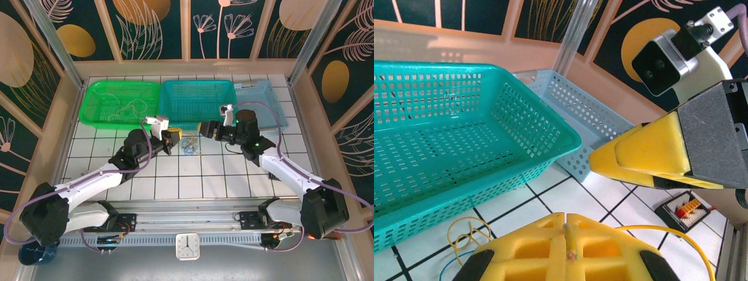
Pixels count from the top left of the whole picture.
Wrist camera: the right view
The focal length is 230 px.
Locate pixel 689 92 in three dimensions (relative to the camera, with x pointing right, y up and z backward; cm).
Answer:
(11.0, 4.2, -19.4)

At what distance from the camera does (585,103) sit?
2.008ft

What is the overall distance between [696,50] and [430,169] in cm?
36.4

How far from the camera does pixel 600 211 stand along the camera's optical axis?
421mm

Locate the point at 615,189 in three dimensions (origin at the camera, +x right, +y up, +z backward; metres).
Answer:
(0.116, -0.101, -0.485)

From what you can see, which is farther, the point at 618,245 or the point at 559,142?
the point at 559,142

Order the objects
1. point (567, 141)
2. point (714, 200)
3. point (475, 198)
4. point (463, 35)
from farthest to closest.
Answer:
point (714, 200) > point (463, 35) > point (567, 141) > point (475, 198)

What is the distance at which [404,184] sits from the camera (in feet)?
1.038

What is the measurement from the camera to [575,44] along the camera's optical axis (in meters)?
0.791

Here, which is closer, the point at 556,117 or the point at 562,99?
the point at 556,117

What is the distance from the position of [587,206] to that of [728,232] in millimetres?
361

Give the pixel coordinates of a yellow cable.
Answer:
(669, 230)

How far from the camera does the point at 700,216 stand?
50.0cm

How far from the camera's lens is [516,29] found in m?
0.631

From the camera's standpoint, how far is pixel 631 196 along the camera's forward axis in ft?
1.605

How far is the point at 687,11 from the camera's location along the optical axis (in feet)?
1.904

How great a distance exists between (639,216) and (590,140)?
0.727 ft

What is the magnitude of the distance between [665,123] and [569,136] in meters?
0.266
